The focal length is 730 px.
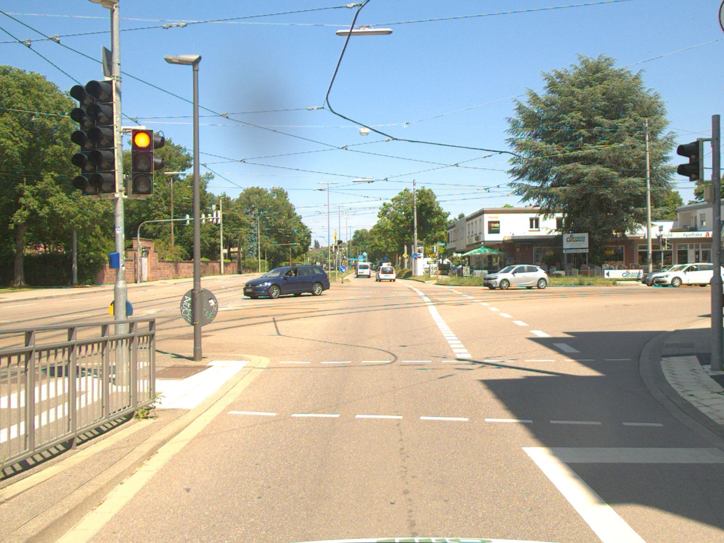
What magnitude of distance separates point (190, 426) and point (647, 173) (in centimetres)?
5318

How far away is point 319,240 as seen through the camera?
65992mm

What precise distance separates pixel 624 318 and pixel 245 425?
1486cm

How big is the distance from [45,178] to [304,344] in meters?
40.5

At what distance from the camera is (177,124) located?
38.2 meters

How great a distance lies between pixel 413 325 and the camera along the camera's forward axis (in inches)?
728

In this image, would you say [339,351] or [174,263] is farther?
[174,263]

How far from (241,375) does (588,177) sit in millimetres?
51287

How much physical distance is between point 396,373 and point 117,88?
523cm

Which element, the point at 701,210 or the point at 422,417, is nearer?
the point at 422,417

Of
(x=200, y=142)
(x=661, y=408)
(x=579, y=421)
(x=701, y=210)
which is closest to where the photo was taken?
(x=579, y=421)

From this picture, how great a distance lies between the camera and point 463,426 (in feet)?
23.3

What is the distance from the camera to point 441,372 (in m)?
10.5

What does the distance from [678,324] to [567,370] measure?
28.1ft

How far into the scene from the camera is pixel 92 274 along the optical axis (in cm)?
5726

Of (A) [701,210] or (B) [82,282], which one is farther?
(A) [701,210]

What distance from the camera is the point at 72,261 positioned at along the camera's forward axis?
57.0m

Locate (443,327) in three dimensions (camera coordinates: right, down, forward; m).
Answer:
(2.00, 1.31, 17.82)

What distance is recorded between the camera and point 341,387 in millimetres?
9362

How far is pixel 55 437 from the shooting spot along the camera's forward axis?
19.7 ft

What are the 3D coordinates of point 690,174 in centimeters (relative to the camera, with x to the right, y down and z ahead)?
(478, -134, 1042)

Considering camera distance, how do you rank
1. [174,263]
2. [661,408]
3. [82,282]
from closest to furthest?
[661,408], [82,282], [174,263]

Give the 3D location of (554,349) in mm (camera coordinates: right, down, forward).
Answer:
(3478, 1342, 13039)
